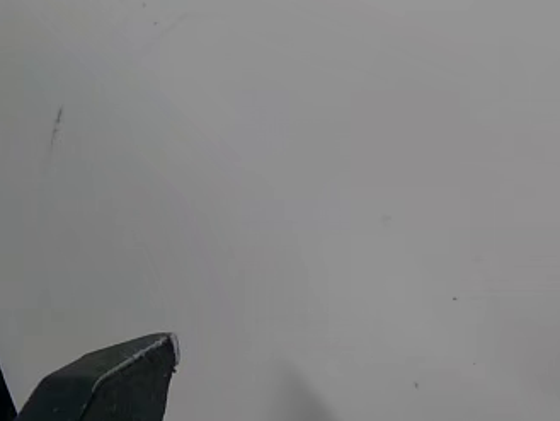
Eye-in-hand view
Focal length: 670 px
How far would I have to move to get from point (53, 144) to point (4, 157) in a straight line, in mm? About 16 mm
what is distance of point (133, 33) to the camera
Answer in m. About 0.220 m
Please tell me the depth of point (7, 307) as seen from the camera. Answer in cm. About 18.0 cm
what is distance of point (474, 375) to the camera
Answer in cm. About 12.0 cm
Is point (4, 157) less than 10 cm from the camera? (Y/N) N
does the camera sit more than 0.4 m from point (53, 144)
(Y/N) N
